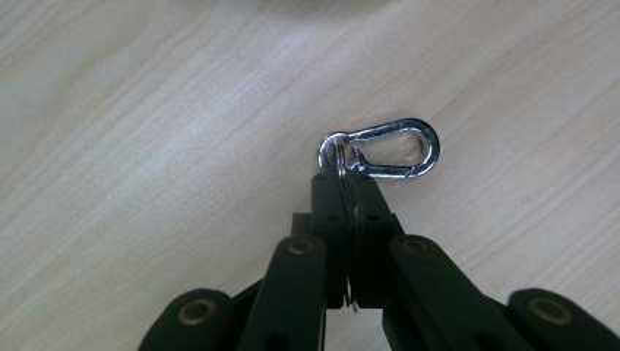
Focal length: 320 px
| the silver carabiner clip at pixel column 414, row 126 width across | 2.0 centimeters |
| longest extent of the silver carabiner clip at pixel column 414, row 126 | 4.8 centimeters |
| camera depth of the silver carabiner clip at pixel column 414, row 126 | 12.5 centimeters |
